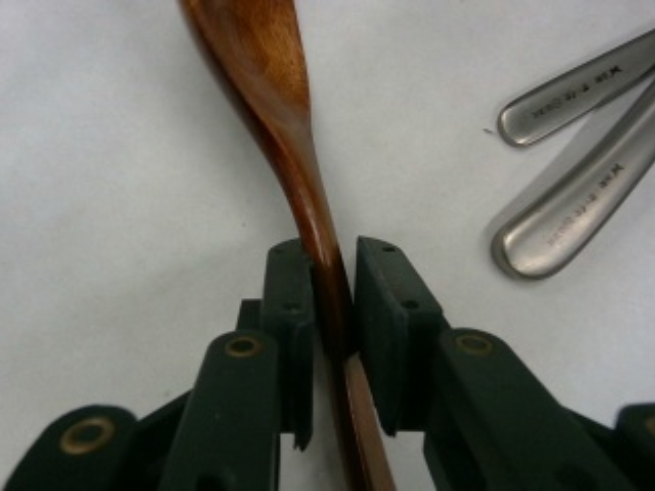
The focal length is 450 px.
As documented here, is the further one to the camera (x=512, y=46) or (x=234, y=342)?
(x=512, y=46)

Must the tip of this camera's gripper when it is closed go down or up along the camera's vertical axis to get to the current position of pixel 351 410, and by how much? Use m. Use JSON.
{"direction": "down", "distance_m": 0.023}

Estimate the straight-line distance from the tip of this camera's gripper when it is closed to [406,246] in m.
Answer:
0.02

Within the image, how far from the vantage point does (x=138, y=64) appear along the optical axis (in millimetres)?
108

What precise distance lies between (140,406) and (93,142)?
0.06m

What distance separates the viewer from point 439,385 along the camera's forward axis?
6.6 centimetres

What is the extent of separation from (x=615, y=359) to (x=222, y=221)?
0.11m

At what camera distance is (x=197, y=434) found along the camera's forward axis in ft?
0.16

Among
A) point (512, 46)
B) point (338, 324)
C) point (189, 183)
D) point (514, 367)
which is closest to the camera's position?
point (514, 367)

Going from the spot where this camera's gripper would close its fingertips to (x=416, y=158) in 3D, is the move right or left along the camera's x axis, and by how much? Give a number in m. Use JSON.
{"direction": "right", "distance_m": 0.022}

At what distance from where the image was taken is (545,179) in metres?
0.13

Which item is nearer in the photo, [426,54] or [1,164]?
[1,164]

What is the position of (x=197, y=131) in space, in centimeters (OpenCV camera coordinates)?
(-3.3, -2.9, 10.9)

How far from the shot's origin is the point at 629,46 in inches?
5.23

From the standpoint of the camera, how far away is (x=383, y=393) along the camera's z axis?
2.97 inches

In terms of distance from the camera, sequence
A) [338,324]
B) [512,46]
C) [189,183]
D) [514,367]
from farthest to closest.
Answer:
[512,46] > [189,183] > [338,324] > [514,367]

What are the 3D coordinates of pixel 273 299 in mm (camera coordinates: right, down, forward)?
(-9, 9, 72)

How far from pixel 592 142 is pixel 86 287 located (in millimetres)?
140

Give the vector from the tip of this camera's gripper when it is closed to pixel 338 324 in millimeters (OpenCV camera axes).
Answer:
(1, 8, -27)

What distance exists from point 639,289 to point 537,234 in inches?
1.44

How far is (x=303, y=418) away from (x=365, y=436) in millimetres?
20

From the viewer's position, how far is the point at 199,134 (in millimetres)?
110

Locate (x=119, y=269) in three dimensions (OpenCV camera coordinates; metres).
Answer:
(-0.050, 0.006, 0.103)

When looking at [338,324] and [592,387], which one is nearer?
[338,324]

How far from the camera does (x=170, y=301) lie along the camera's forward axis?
0.342 ft

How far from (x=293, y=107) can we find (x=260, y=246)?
3.5 cm

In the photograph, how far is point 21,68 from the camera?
0.337 feet
